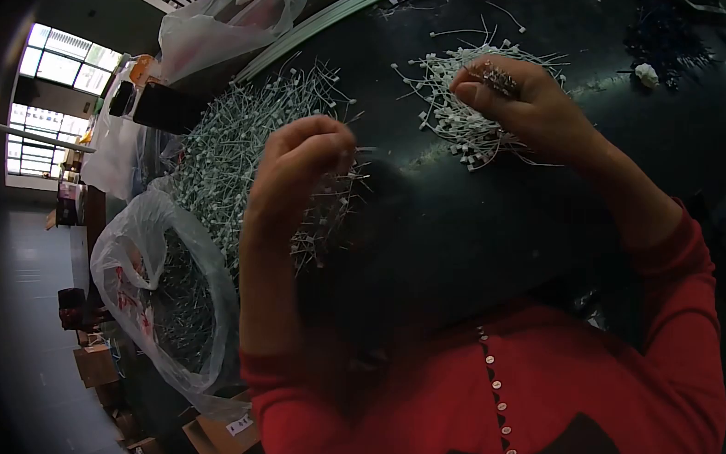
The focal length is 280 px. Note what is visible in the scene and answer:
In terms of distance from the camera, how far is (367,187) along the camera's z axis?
1.094 ft

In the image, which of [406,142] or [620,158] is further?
[406,142]

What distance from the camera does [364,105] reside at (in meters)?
0.342

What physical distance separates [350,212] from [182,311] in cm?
34.5

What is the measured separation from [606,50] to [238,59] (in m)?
0.584

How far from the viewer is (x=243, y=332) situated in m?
0.274

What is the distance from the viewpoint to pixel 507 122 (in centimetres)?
17.9

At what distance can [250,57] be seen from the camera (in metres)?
0.420

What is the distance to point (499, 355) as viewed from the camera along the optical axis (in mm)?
243

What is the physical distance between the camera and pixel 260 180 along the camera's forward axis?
0.722 ft

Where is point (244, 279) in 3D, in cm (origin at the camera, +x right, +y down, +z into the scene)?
(-11.6, 4.8, 25.3)

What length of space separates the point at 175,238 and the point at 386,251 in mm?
372

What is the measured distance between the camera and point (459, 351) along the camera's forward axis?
269 millimetres

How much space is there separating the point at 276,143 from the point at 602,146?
0.265 meters

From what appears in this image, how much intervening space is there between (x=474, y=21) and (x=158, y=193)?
1.685 feet

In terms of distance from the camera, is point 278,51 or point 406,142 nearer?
point 406,142

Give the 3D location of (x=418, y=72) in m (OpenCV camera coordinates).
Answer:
(0.063, -0.194, 0.311)

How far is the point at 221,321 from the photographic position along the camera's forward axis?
349mm

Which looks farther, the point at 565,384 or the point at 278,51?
the point at 278,51

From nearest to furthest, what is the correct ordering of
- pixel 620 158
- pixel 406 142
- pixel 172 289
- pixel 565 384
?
pixel 620 158, pixel 565 384, pixel 406 142, pixel 172 289

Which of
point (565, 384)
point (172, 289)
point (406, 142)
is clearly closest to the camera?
point (565, 384)

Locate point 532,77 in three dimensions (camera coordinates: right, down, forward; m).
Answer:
(0.117, -0.112, 0.157)

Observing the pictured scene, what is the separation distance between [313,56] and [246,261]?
1.060ft
